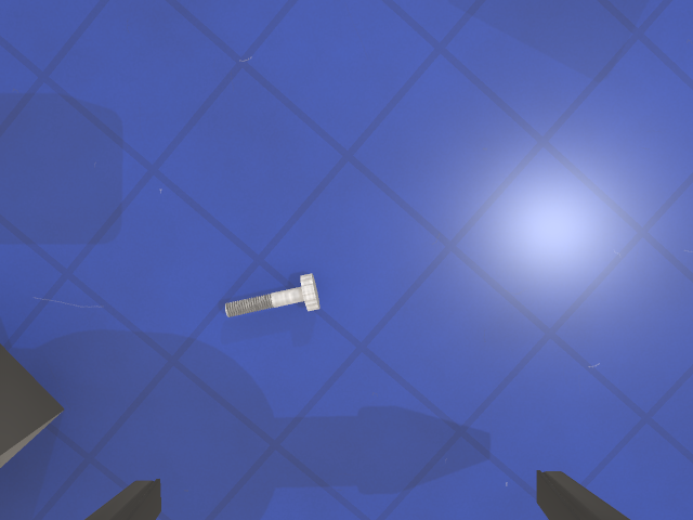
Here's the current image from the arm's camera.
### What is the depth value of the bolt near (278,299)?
7 in

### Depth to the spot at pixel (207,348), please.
7 in

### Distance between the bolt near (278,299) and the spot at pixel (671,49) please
6 in

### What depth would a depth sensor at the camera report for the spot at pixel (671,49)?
7 in

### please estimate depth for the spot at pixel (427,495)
8 in

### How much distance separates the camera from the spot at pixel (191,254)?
7 in

